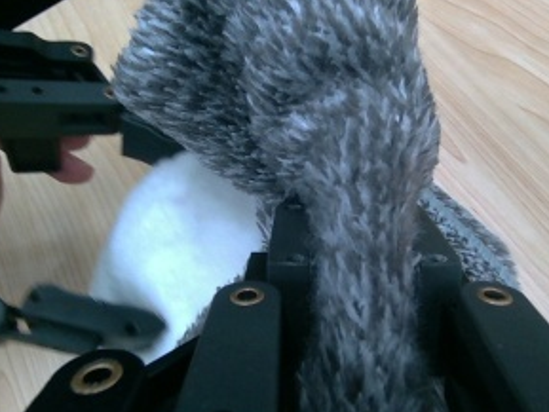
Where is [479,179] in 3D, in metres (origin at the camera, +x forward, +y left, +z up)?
(0.212, -0.110, 0.014)

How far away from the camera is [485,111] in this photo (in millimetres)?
226

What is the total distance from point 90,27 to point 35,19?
58 mm

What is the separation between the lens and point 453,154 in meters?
0.22

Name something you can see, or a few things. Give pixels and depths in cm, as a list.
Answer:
- limp grey knit cloth (329, 103): 8.2 cm

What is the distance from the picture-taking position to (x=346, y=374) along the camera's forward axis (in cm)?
6.7

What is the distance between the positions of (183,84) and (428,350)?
0.255 ft

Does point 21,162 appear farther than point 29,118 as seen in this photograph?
Yes

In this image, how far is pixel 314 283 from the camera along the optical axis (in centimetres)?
7.6

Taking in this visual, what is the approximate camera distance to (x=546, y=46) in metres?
0.23

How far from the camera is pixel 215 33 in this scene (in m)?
0.09

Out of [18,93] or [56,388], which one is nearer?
[56,388]

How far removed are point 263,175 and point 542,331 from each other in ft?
0.21

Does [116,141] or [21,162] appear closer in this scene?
[21,162]

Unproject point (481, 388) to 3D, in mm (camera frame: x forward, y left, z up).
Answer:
(58, -31, -27)

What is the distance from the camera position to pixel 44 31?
35.2 cm

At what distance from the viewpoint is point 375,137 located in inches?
3.04

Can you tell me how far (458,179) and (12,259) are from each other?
275 mm
